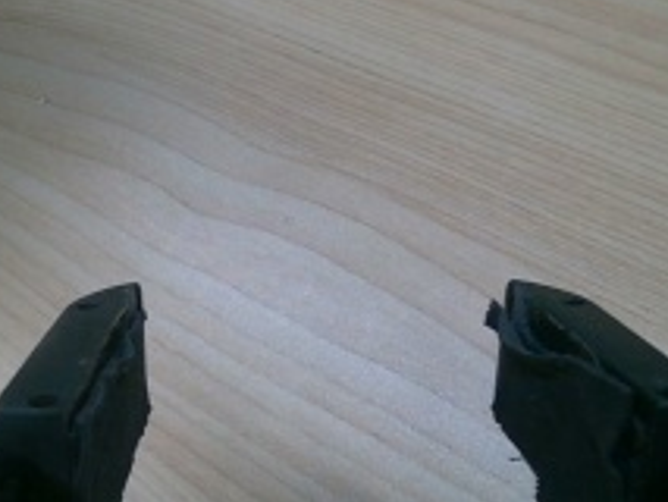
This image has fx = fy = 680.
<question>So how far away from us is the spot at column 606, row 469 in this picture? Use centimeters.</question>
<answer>7.5cm</answer>
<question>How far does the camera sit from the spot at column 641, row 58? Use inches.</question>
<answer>8.3in</answer>
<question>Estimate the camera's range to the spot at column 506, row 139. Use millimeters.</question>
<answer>191mm</answer>
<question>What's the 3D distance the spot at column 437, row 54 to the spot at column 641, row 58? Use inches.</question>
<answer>2.3in</answer>
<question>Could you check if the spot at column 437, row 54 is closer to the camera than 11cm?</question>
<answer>no</answer>
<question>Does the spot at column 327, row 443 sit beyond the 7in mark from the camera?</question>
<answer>no</answer>
